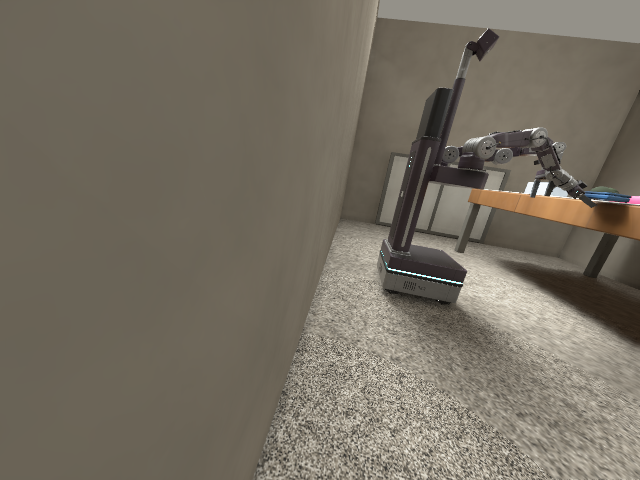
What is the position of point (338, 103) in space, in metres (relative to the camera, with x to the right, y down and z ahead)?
(0.057, -0.423, 0.713)

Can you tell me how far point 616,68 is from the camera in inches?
104.65

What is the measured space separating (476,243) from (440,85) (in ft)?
7.18

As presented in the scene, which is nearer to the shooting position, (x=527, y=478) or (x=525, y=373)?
(x=527, y=478)

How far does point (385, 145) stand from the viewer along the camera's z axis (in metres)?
3.21

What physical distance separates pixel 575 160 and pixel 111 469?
454.9cm

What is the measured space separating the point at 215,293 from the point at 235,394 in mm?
173

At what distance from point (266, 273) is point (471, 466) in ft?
2.44

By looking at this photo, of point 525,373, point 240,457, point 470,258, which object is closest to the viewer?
point 240,457

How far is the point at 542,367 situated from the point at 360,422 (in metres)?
0.90

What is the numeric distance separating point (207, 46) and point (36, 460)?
0.624 feet

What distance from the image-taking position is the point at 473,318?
128.1 cm

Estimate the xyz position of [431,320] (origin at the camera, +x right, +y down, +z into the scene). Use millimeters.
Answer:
(579, 418, 1194)

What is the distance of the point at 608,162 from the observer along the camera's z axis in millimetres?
2862

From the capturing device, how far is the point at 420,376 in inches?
32.65

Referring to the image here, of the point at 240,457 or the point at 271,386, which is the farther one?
the point at 271,386

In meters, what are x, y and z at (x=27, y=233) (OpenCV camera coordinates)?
(-0.085, -0.002, 0.067)

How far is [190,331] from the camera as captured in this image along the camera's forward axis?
0.520ft

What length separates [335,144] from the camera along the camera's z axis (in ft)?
2.80

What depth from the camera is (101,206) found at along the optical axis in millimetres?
86

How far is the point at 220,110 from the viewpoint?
0.14 metres

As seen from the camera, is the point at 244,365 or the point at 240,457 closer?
the point at 244,365

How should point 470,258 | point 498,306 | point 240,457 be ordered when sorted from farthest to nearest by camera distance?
point 470,258 > point 498,306 > point 240,457
